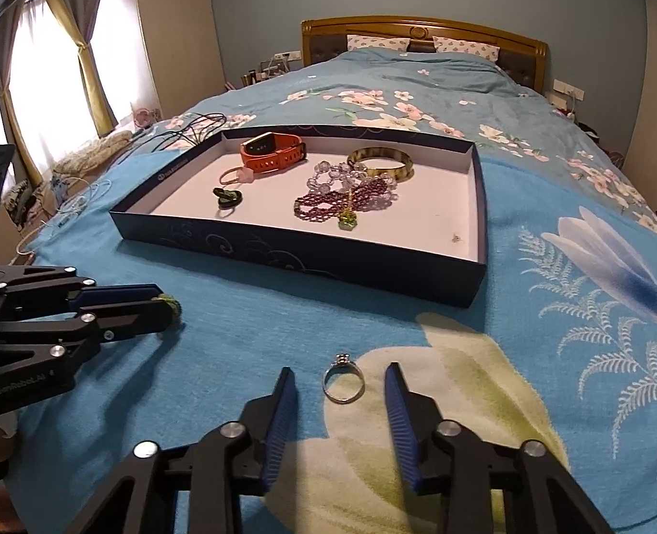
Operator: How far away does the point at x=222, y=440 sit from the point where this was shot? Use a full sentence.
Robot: In camera coordinates, the point at x=222, y=440 has a depth of 0.07 meters.
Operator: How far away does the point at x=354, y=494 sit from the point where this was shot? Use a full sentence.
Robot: In camera coordinates, the point at x=354, y=494 has a depth of 0.09 meters.
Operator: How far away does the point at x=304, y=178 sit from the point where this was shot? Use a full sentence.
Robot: In camera coordinates, the point at x=304, y=178 has a depth of 0.26 meters.
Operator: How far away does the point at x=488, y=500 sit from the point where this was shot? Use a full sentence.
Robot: In camera coordinates, the point at x=488, y=500 has a depth of 0.04 meters.
